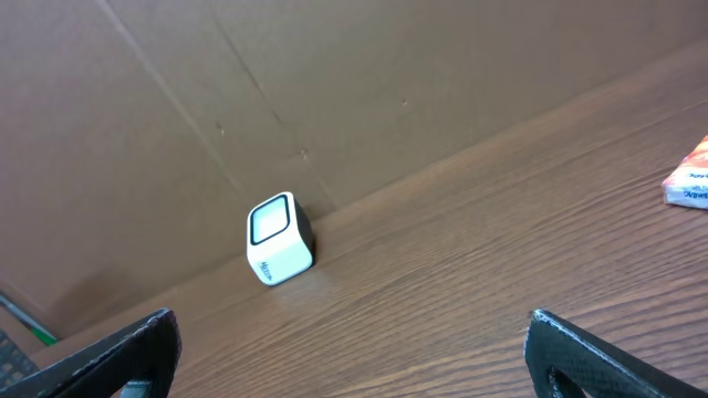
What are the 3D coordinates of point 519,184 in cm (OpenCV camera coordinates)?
(20.8, -1.7, 44.1)

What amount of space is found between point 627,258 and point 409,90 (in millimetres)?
378

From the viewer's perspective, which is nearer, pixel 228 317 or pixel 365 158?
pixel 228 317

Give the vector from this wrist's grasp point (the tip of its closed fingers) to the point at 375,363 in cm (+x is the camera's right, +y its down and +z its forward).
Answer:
(2.3, 11.7, 23.2)

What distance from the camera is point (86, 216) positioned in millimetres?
718

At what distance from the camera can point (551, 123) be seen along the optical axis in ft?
1.72

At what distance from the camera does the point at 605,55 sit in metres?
0.52

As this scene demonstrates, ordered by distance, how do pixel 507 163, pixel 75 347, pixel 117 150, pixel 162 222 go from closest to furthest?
pixel 507 163, pixel 117 150, pixel 162 222, pixel 75 347

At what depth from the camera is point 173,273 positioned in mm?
764

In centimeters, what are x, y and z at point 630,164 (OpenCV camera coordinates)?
(29.1, -3.5, 37.0)

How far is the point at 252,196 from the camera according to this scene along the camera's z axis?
0.67 metres

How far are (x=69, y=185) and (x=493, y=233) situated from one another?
767 millimetres

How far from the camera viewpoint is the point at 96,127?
634 mm

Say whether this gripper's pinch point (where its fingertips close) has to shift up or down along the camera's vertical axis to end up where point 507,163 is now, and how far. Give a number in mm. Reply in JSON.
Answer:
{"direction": "up", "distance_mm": 82}

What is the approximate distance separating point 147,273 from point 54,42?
0.46 meters

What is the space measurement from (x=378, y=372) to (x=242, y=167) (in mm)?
447

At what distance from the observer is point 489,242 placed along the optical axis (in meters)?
0.38

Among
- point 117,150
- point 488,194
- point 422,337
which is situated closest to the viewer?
point 422,337

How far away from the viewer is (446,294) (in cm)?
35.3

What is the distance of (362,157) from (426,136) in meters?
0.11

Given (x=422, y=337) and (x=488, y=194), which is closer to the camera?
(x=422, y=337)

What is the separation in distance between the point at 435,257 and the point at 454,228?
0.160 feet

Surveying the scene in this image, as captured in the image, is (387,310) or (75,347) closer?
(387,310)

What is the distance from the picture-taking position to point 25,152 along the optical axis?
66.6cm

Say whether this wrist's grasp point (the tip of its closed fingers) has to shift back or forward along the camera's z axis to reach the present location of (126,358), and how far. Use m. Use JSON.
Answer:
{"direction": "back", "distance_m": 0.022}

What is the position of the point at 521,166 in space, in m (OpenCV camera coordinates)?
(0.225, -0.041, 0.470)

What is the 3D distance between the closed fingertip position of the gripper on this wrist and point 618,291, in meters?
0.27
